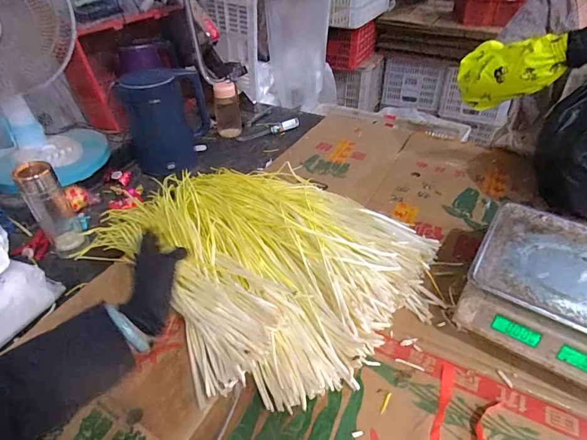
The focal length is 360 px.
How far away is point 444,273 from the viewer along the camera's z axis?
2.151 feet

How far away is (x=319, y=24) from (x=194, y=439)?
1412 mm

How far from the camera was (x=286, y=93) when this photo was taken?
59.06 inches

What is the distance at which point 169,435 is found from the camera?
47.8cm

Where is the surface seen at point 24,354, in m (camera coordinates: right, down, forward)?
(-0.278, 0.139, 0.375)

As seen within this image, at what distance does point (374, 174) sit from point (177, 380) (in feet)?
2.144

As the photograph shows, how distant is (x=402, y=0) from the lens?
7.225ft

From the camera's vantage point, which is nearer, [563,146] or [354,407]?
[354,407]

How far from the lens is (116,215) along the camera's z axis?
84.9 cm

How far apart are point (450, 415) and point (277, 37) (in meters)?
1.302

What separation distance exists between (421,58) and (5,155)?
2.069 metres

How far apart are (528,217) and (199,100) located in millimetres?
1063

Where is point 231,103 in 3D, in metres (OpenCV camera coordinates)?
(-0.187, -0.349, 1.091)

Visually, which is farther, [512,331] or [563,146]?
[563,146]

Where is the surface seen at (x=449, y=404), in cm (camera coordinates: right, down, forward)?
(20.8, 24.5, 48.3)

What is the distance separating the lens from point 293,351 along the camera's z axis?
1.727 ft

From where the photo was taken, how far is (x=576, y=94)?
68.3 cm

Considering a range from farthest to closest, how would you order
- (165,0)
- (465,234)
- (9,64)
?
(165,0)
(9,64)
(465,234)

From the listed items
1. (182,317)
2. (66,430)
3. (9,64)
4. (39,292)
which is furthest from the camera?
(9,64)

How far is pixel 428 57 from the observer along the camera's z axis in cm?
211.7

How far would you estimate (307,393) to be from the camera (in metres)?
0.496

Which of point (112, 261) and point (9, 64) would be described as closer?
point (112, 261)

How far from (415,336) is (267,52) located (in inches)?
48.16
